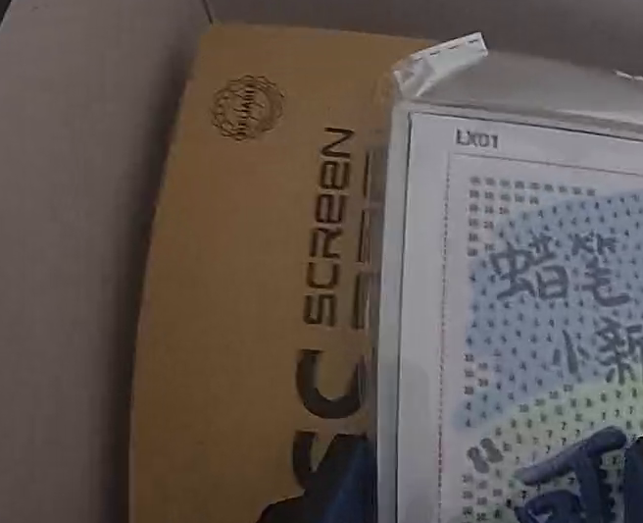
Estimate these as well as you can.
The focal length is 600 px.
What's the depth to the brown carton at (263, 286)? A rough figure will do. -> Roughly 15 centimetres from the viewpoint.
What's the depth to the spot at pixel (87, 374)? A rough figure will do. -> Roughly 13 centimetres from the viewpoint.
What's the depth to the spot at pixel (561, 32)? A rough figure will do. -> Roughly 16 centimetres from the viewpoint.
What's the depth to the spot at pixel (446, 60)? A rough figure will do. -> Roughly 14 centimetres from the viewpoint.
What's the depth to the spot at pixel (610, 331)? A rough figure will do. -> Roughly 12 centimetres from the viewpoint.
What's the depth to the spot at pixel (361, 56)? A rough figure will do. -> Roughly 17 centimetres from the viewpoint.
